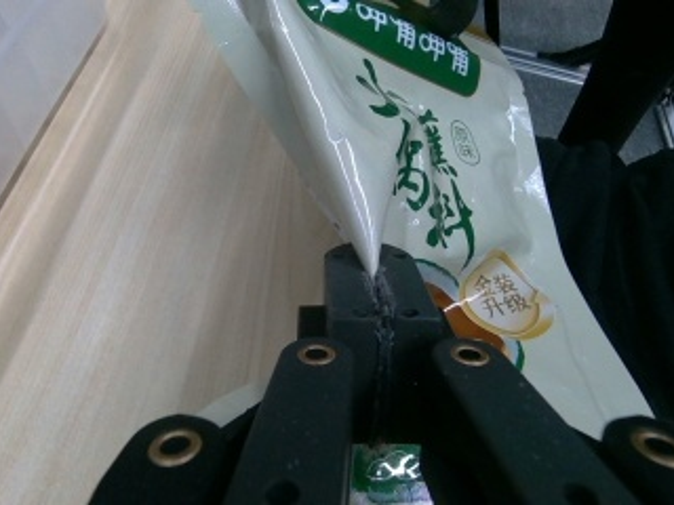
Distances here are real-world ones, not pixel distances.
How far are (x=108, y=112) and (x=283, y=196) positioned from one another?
9.5cm

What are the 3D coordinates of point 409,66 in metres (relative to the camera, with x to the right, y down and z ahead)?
(0.022, -0.056, 0.137)

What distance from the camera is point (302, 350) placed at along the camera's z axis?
0.07 meters

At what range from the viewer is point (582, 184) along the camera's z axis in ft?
1.03

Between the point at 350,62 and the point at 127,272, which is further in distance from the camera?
the point at 127,272

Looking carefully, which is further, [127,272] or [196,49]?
[196,49]

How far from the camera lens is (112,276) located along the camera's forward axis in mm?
176

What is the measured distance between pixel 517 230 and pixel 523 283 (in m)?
0.02

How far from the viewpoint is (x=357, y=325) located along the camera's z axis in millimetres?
80

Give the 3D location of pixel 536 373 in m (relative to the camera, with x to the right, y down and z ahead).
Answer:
(0.046, 0.028, 0.107)

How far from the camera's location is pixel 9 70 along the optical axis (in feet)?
0.53

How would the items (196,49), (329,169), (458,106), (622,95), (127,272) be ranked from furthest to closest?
(622,95)
(196,49)
(127,272)
(458,106)
(329,169)

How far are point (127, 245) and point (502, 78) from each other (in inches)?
6.16

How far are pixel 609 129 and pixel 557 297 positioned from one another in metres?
0.31

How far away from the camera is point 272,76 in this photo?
10.7 cm

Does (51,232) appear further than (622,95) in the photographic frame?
No

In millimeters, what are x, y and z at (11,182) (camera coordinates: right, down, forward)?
(-138, -30, 188)

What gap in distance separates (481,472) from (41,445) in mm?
149

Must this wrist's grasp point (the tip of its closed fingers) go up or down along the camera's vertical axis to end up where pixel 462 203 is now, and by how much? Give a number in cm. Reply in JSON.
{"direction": "up", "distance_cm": 2.1}

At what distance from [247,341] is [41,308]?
0.254ft

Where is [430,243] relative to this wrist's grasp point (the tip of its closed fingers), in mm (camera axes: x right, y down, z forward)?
(18, -10, 5)

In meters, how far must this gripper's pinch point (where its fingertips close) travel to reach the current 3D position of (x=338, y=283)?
0.02

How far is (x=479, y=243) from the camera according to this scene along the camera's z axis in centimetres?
12.5

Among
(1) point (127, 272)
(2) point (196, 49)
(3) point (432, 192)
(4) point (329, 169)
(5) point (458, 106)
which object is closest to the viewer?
(4) point (329, 169)

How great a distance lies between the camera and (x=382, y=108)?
0.398 ft

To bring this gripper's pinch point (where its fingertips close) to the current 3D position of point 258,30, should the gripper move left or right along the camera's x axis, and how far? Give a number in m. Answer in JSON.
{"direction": "left", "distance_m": 0.024}

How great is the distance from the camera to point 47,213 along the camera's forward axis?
0.604ft
